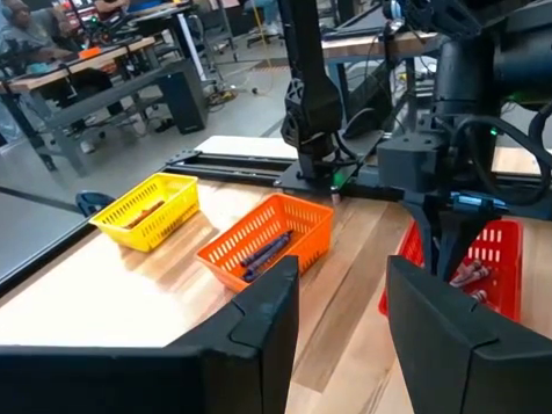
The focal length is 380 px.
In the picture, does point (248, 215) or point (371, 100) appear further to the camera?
point (371, 100)

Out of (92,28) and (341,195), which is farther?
(92,28)

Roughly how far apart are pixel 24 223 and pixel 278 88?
2.665 meters

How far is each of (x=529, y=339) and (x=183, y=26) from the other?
4.787m

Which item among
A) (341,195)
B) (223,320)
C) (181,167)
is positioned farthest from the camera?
(181,167)

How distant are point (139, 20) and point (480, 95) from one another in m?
4.244

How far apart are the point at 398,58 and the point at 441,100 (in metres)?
1.268

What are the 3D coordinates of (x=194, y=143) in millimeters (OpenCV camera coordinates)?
(-719, -570, 3446)

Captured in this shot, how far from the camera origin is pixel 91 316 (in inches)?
20.63

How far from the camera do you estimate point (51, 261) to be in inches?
26.37

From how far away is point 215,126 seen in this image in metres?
3.672

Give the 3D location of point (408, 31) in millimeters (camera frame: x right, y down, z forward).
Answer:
(512, -675, 1401)

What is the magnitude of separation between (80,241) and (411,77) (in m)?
2.345

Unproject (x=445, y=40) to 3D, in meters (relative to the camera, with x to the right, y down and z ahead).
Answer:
(0.137, -0.134, 0.289)

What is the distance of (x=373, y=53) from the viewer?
1.454 meters

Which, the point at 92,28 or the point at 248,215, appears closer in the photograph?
the point at 248,215

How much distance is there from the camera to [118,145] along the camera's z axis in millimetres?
3898

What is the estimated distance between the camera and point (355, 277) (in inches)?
17.59

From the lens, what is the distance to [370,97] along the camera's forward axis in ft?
6.672

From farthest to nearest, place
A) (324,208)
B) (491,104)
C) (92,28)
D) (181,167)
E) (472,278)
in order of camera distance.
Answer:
(92,28), (181,167), (324,208), (472,278), (491,104)

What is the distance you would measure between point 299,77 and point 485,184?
0.342 m

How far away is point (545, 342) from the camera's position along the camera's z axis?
0.057m

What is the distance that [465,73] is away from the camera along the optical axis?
0.276 meters
